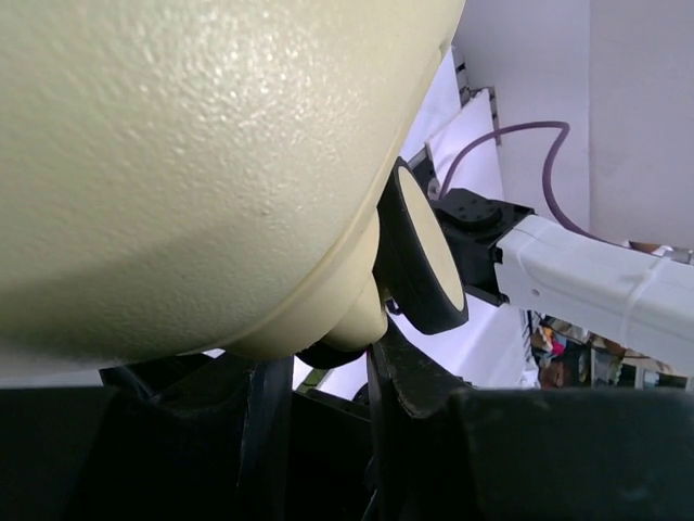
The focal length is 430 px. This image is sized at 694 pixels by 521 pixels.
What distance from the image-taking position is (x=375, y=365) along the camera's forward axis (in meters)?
0.09

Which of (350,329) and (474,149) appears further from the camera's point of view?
(474,149)

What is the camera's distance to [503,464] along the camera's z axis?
0.03 metres

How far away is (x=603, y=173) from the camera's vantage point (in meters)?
0.64

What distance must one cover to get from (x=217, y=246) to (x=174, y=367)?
0.12m

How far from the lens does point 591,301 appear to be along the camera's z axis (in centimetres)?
28.4

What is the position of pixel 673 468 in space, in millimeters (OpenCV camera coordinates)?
(23, 15, 30)

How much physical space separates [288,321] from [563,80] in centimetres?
65.7

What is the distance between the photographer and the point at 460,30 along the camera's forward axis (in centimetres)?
57.7

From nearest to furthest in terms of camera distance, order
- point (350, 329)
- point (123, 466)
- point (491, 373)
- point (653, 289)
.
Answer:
point (123, 466) < point (350, 329) < point (653, 289) < point (491, 373)

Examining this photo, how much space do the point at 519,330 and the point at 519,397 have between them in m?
0.93

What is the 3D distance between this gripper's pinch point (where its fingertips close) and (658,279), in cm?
23.6

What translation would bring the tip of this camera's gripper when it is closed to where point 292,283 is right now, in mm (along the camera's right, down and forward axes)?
(-3, -14, -87)

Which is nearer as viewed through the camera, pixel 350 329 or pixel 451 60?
pixel 350 329

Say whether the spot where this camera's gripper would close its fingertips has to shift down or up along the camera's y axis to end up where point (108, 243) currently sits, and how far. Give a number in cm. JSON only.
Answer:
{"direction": "up", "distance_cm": 1.9}

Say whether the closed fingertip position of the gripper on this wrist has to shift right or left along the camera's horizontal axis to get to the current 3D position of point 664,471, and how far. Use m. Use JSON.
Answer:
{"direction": "right", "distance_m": 0.028}

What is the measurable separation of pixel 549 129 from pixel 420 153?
263 mm

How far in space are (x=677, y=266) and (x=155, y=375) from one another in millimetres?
310

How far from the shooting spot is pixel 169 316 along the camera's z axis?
5.8 cm

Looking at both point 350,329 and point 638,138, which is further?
point 638,138

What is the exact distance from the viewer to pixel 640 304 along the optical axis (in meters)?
0.26

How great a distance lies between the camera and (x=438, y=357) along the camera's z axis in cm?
59.6

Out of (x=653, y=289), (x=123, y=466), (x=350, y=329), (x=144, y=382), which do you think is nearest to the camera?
(x=123, y=466)

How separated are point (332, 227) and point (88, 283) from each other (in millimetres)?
32

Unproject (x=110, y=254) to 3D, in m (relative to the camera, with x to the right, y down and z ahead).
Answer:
(-0.028, -0.001, 0.049)

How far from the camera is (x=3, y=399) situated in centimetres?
3.3

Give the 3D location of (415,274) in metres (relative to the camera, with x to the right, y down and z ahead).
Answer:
(0.022, 0.002, 0.140)
